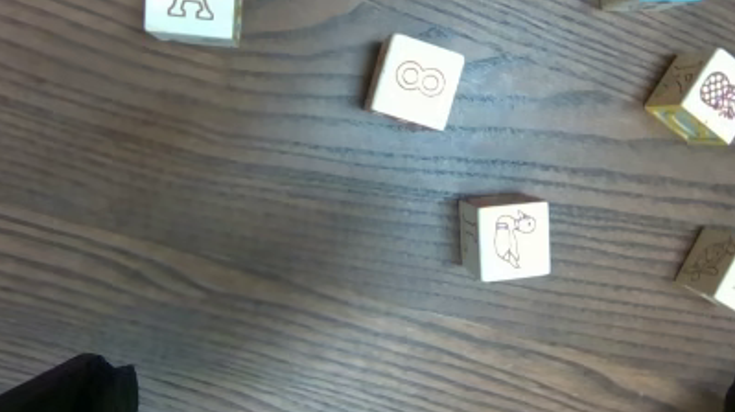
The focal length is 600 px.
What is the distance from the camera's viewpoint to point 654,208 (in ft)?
0.902

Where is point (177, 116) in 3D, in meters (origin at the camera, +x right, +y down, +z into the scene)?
(-0.076, -0.036, 0.245)

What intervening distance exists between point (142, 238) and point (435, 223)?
122 millimetres

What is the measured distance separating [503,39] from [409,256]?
104 millimetres

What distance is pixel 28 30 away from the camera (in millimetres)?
235

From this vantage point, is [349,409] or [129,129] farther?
[349,409]

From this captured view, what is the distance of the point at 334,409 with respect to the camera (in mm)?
269

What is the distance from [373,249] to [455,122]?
0.066m

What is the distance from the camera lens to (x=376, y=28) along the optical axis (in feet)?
0.818

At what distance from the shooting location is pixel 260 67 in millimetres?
246

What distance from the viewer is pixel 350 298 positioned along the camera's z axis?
0.264 metres

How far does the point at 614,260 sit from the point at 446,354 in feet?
0.297

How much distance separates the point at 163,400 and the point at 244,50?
0.150m

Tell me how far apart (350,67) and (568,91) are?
0.323 feet

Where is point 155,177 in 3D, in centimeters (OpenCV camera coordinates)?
(-8.5, -1.2, 24.7)

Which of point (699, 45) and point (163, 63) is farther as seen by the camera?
point (699, 45)

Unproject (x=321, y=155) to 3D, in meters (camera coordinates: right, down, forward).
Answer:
(-0.019, -0.022, 0.254)

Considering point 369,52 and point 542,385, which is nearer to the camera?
point 369,52

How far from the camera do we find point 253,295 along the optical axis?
0.258 meters

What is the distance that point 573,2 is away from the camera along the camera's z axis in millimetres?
257

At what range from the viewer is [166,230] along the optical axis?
0.251 m
